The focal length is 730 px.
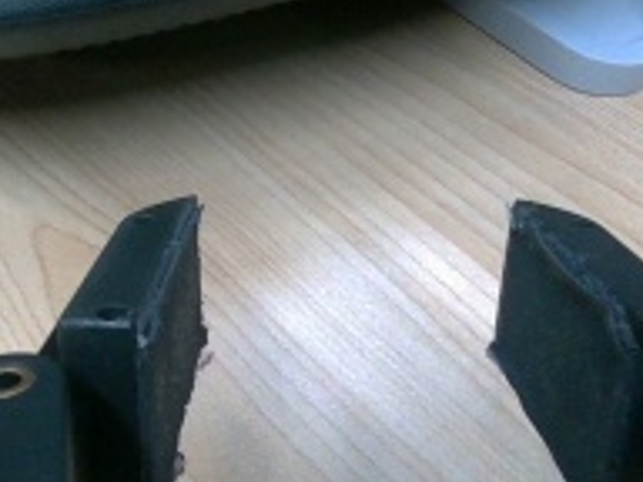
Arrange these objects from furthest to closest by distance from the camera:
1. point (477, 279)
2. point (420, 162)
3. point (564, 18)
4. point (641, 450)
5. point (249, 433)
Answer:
point (564, 18) > point (420, 162) > point (477, 279) > point (249, 433) > point (641, 450)

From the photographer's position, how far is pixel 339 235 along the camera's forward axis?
18.2 centimetres

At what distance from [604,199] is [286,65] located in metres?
0.097

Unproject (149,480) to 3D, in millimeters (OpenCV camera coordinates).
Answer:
(-18, 25, 76)

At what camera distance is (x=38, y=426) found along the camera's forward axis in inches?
2.39

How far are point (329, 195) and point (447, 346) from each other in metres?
0.049

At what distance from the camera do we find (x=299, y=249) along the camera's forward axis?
17.9 cm

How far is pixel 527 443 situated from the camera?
15.6 cm

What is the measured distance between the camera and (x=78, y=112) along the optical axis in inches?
7.79

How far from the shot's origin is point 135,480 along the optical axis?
0.076m

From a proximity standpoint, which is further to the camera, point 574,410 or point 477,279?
point 477,279

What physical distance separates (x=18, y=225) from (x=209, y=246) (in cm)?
4.7

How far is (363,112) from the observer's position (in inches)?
8.20

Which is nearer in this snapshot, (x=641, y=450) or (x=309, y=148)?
(x=641, y=450)

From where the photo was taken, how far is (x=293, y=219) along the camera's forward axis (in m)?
0.184

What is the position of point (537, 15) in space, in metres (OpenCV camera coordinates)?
(0.066, -0.069, 0.224)

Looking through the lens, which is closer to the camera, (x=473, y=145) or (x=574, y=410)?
(x=574, y=410)

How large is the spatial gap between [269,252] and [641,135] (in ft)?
0.381

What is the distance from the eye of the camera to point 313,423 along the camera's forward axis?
15.3cm

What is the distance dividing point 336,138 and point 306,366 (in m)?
0.069

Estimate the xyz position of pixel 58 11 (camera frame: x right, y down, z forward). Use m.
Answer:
(-0.052, -0.046, 0.141)

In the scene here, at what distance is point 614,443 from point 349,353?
0.089 m

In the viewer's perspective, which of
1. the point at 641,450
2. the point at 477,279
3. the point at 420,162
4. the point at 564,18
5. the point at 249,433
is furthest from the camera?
the point at 564,18
